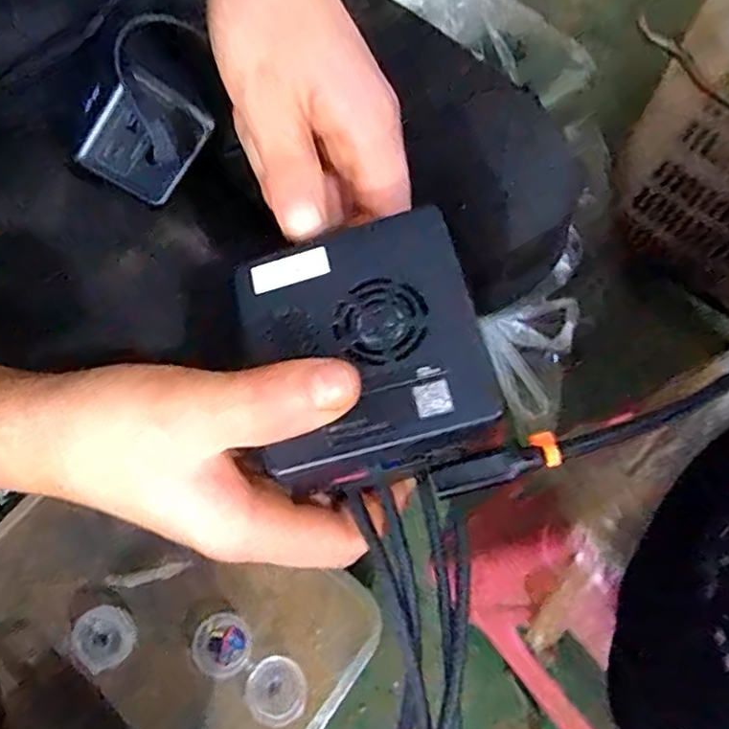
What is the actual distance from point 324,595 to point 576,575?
0.660 ft

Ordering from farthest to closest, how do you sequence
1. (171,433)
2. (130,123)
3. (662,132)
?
(662,132) → (130,123) → (171,433)

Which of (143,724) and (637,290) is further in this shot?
(637,290)

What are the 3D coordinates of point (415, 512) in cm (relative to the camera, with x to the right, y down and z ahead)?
(1.7, 5.0, 20.3)

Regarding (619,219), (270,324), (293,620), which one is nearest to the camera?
(270,324)

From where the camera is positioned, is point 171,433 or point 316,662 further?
point 316,662

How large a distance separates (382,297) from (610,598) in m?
0.255

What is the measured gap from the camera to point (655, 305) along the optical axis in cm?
76.4

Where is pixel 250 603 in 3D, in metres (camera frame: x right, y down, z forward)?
(-0.090, 0.187, 0.465)

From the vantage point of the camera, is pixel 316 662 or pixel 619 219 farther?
pixel 619 219

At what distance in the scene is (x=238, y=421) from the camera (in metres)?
0.166

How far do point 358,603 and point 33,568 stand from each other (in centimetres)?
25.9

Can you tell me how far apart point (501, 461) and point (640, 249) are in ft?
2.136

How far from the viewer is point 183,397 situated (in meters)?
0.172

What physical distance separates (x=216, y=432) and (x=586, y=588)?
0.899 feet

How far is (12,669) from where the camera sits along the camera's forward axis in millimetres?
434

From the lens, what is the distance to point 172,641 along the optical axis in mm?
450

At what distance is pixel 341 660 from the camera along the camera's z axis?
1.482 feet

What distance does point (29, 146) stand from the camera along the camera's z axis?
1.071 feet

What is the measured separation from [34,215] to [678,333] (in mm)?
708

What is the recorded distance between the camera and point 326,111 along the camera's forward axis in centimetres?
21.1

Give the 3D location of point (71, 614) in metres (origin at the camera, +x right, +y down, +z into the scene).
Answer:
(-0.229, 0.195, 0.454)

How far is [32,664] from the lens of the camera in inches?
17.22
